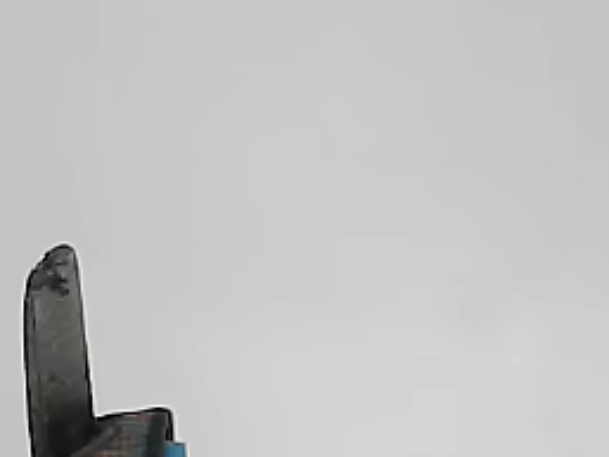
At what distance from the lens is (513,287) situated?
0.969ft

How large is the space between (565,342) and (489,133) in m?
0.044

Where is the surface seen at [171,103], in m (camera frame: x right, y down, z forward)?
(-0.026, -0.024, 0.319)

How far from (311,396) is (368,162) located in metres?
0.047

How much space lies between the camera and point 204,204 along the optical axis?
310 mm

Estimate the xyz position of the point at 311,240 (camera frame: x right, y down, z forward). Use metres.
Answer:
(0.001, 0.002, 0.304)

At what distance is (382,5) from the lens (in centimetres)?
32.1

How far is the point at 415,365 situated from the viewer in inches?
11.51

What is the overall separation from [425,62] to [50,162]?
0.075 metres

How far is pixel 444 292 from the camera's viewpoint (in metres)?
0.297

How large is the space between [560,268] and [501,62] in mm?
44

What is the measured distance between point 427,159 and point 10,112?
84 millimetres

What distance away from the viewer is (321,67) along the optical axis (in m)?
0.318

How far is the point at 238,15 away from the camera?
0.325 m

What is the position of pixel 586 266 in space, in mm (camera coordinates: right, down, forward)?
(51, 7, 295)

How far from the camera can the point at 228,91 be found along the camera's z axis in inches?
12.54

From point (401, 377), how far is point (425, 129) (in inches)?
1.94

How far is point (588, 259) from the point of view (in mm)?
295
